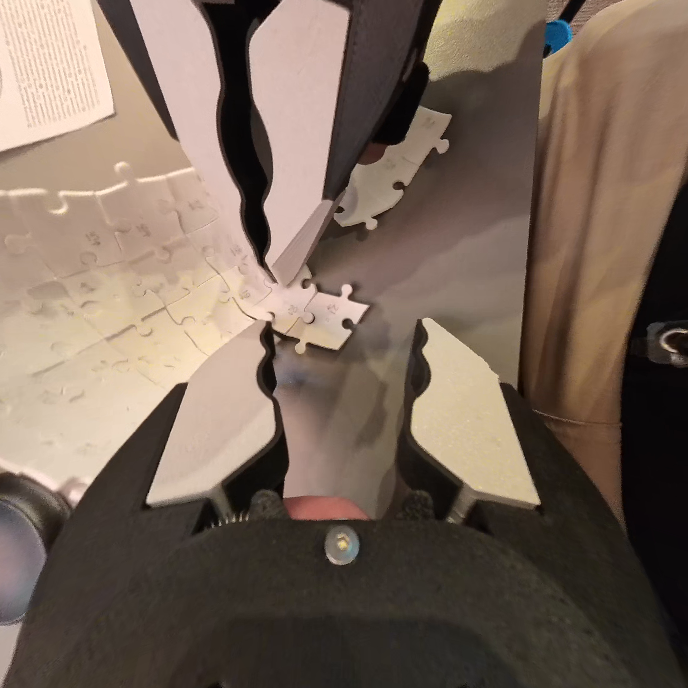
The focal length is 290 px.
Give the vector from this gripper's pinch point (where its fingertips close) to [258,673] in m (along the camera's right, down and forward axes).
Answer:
(-0.011, 0.052, -0.106)

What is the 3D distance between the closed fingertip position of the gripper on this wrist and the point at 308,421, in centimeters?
5.6

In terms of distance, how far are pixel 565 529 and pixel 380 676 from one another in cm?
4.2

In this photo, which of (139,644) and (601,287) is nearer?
(139,644)

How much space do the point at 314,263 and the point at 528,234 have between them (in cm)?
11.2

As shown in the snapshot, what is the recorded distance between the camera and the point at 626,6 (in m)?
0.150

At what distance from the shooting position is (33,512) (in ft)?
0.535

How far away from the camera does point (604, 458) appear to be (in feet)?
0.432

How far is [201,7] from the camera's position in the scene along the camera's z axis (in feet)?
0.227

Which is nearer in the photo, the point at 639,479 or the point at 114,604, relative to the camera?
the point at 114,604

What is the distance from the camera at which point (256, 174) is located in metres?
0.107

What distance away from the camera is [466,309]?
0.141 m

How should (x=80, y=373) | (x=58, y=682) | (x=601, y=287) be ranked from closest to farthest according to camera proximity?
1. (x=58, y=682)
2. (x=80, y=373)
3. (x=601, y=287)

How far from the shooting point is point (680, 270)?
4.46 inches

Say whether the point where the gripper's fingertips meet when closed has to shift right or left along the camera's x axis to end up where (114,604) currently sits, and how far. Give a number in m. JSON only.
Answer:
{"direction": "left", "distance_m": 0.034}

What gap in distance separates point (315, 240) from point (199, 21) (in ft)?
0.211

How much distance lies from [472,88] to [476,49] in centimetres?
1.8

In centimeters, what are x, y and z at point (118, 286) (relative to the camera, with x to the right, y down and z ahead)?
(-9.5, -2.4, 12.2)

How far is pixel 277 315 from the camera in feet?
0.498

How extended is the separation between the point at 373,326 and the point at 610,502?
133mm

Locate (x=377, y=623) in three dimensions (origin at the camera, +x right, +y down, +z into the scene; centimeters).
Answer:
(0.5, 3.9, 4.1)

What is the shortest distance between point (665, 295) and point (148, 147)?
0.851ft

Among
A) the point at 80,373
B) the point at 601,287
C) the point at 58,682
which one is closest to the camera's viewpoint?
the point at 58,682

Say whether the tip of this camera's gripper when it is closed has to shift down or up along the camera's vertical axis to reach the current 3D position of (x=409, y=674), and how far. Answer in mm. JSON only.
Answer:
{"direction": "down", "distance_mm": 52}

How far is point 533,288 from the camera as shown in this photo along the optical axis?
149mm

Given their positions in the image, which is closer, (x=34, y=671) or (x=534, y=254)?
(x=34, y=671)

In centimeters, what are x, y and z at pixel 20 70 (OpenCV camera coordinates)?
(-18.8, -15.9, 16.8)
